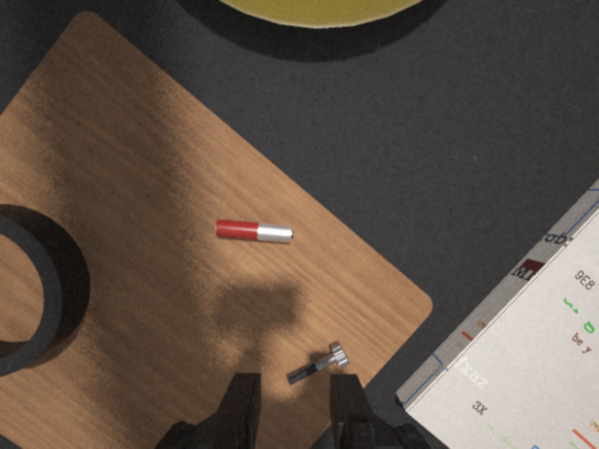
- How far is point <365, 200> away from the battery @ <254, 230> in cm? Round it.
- about 7 cm
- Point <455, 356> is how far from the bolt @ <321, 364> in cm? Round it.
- about 8 cm
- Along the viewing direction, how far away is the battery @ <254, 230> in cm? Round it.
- about 18 cm
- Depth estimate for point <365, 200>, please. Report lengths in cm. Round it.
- about 19 cm
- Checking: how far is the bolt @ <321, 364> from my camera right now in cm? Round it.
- about 19 cm
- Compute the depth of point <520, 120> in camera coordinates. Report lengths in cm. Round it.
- about 19 cm
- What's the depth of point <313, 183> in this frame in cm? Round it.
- about 19 cm
